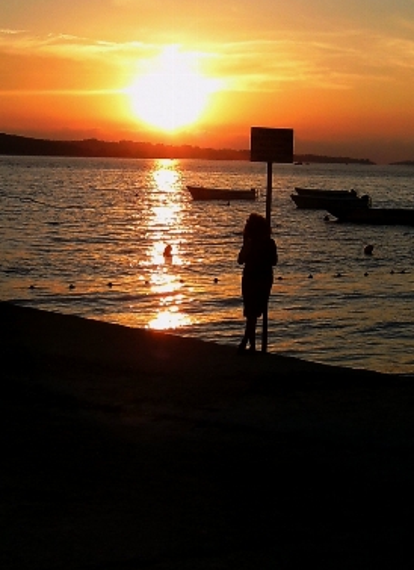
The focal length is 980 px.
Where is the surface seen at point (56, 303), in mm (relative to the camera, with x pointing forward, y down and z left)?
(31294, 585, 4791)

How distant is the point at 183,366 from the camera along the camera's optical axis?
11.6 meters

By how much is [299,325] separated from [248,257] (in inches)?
583

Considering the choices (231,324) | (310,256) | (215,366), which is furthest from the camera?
(310,256)

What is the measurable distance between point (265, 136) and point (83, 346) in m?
3.71

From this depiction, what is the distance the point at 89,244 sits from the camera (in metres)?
55.5

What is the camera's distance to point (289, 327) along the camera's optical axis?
2713cm

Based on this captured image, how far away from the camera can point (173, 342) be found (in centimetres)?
1326

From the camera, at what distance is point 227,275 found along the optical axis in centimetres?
4137

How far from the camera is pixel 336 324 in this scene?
28.3 metres

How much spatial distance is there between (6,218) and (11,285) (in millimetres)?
40474

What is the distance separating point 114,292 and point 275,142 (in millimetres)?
21736

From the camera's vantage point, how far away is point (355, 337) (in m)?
25.8

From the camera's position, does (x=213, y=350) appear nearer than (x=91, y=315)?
Yes

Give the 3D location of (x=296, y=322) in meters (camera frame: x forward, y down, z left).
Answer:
(28.19, 1.06, -2.54)

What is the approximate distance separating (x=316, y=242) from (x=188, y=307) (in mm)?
34089

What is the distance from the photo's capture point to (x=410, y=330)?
2756 cm

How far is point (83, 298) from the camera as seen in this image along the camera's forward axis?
3253 centimetres

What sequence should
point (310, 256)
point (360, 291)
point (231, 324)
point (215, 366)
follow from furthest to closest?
point (310, 256)
point (360, 291)
point (231, 324)
point (215, 366)

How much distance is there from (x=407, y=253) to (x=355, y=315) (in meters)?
28.4

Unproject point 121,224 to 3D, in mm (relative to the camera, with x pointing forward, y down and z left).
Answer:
(76642, -4708, 6675)

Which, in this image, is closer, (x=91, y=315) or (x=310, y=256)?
(x=91, y=315)
